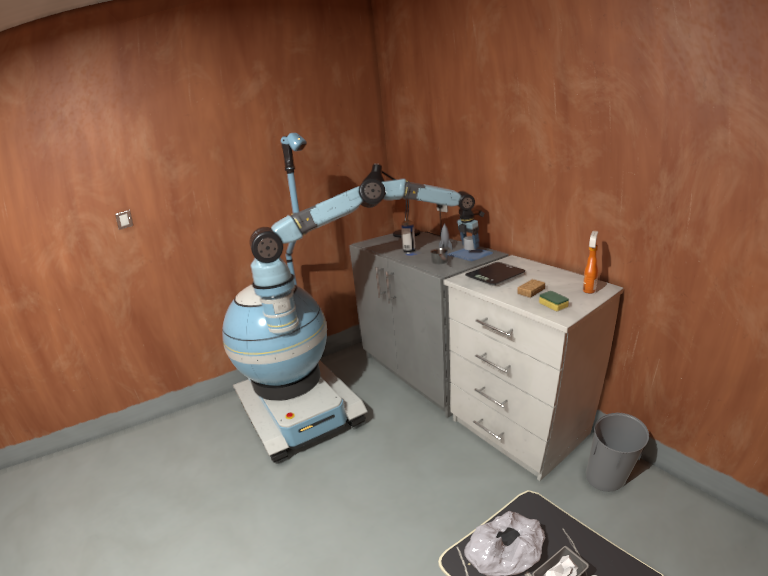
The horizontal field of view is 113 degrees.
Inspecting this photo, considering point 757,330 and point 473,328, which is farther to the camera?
point 473,328

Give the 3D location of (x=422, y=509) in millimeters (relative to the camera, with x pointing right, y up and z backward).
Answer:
(157, -901, -1411)

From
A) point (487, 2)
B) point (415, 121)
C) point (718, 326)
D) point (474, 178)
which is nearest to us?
point (718, 326)

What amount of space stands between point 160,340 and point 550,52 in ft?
7.92

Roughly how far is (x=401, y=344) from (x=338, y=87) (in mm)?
1564

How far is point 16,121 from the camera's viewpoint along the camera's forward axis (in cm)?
120.0

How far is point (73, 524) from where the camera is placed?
1.22 m

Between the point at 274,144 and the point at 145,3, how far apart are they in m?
1.13

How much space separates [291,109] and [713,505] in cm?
290.7

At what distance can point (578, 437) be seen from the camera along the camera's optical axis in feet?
5.11

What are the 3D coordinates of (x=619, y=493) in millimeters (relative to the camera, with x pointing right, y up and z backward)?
(994, -867, -1282)

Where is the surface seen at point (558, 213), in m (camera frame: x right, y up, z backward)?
(0.746, 0.319, -1.539)

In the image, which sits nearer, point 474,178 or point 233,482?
point 233,482

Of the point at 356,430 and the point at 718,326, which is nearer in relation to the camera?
the point at 718,326

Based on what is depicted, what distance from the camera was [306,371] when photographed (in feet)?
6.02

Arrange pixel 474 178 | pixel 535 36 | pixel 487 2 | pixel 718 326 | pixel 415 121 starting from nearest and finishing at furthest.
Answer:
pixel 718 326 < pixel 535 36 < pixel 487 2 < pixel 474 178 < pixel 415 121

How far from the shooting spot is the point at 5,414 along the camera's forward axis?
1.45 metres

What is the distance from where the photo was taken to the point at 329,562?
120.0 centimetres

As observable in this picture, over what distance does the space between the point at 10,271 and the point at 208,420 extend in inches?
55.90

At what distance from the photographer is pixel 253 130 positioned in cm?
195.7

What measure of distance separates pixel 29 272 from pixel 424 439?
2229mm

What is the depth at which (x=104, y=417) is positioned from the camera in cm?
184.2

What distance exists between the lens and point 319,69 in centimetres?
204.8
